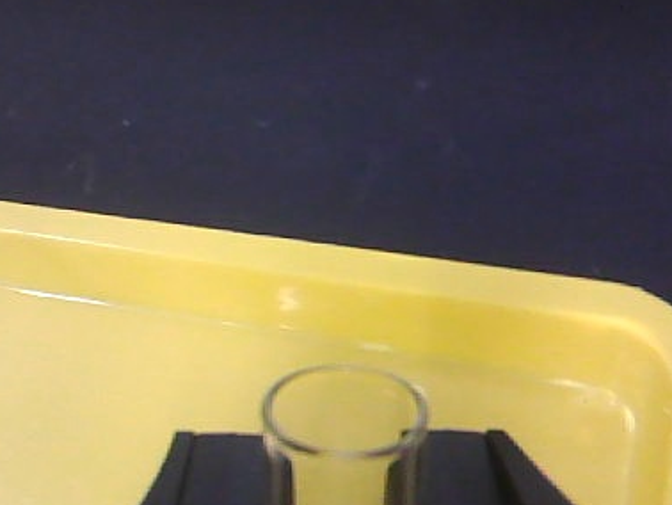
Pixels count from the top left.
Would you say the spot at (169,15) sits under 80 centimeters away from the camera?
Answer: yes
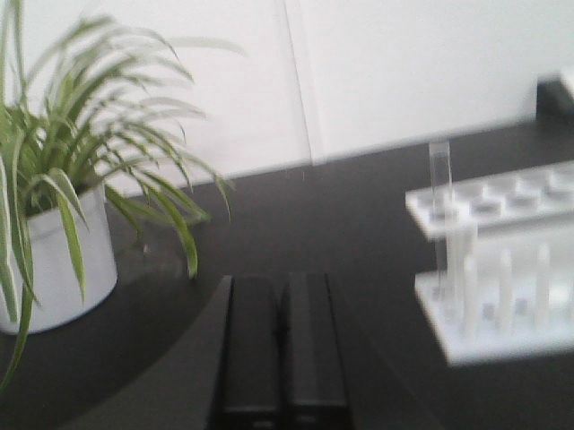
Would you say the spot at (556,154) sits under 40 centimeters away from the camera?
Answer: no
